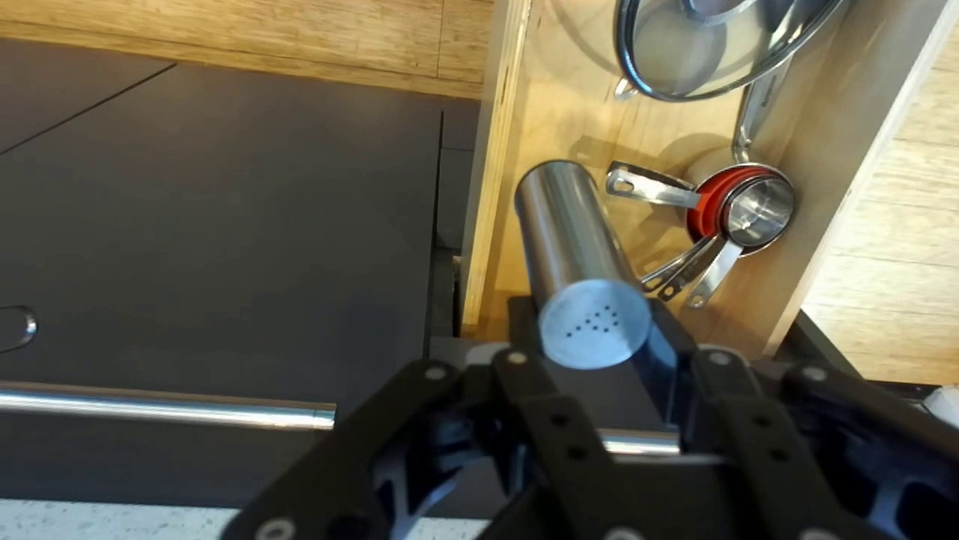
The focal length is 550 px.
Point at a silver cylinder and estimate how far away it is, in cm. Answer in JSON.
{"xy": [569, 232], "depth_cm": 17.1}
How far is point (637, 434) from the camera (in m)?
0.301
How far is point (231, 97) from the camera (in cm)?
78.2
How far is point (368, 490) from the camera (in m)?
0.087
